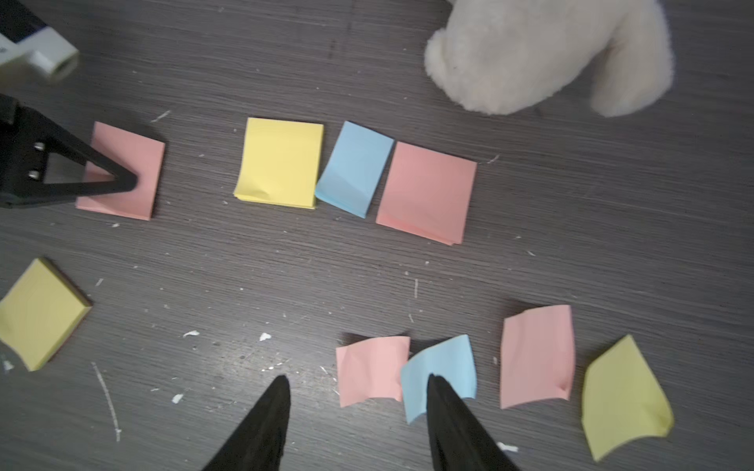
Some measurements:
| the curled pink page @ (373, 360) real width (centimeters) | 6.0 |
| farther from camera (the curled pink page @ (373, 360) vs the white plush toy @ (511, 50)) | curled pink page |
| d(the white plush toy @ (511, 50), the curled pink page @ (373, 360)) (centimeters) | 25.3 |
